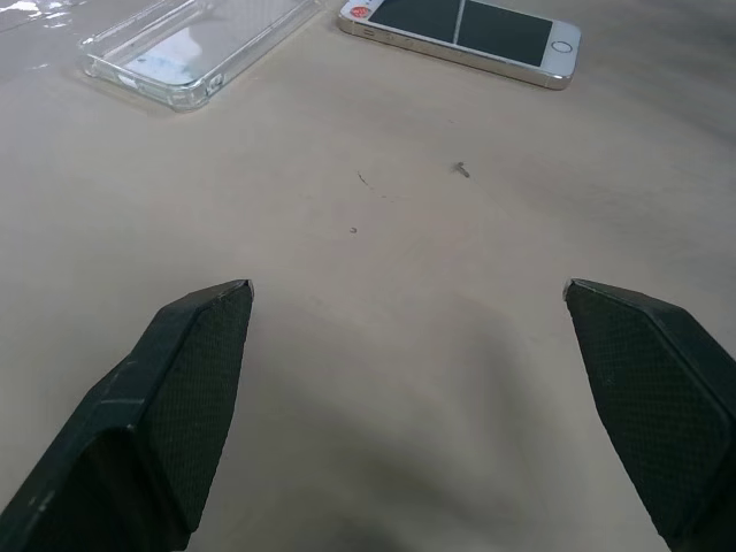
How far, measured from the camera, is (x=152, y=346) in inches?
2.61

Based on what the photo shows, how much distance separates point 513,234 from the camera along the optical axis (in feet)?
0.49

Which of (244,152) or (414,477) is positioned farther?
(244,152)

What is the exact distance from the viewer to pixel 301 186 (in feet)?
0.51

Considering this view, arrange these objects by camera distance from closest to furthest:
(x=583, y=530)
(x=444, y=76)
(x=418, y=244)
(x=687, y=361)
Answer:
(x=687, y=361) → (x=583, y=530) → (x=418, y=244) → (x=444, y=76)

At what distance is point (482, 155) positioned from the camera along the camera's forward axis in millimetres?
174

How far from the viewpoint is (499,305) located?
13.2cm

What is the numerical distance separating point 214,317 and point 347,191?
87 millimetres

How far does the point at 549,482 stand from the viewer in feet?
0.33

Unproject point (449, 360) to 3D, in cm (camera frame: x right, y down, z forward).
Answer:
(2.2, 2.2, 12.0)

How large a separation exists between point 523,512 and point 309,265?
0.276 feet

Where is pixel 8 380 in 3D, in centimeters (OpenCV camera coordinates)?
(-8.4, 2.4, 10.4)

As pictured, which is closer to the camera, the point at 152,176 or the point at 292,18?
the point at 152,176

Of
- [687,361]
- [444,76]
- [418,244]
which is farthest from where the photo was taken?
[444,76]

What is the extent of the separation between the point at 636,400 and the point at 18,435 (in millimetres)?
123

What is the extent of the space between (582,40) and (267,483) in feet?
0.87

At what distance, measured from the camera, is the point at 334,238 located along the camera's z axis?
143 mm

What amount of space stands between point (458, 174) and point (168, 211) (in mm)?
101

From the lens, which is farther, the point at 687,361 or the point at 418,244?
the point at 418,244

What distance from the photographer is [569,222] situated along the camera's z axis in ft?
0.51

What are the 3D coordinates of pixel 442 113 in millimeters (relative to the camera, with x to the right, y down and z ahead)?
(31, -69, 188)

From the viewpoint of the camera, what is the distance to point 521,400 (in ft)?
0.37

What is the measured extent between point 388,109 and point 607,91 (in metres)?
0.11
